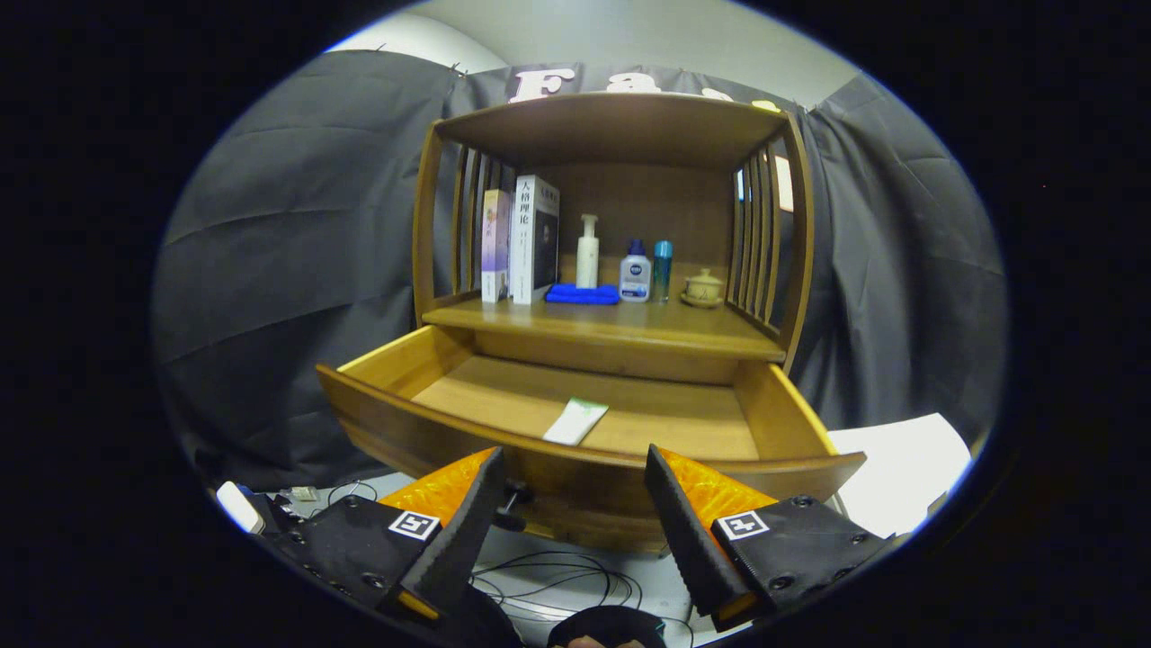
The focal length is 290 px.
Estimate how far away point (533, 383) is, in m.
0.463
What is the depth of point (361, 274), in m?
0.743
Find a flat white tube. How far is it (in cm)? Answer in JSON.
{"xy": [576, 420], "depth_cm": 36.3}
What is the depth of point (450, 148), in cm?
79.2
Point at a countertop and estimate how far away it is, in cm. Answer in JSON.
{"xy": [611, 324], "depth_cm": 41.0}
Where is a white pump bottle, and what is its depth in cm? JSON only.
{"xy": [588, 252], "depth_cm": 57.0}
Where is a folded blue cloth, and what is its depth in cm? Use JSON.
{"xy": [582, 295], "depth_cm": 54.5}
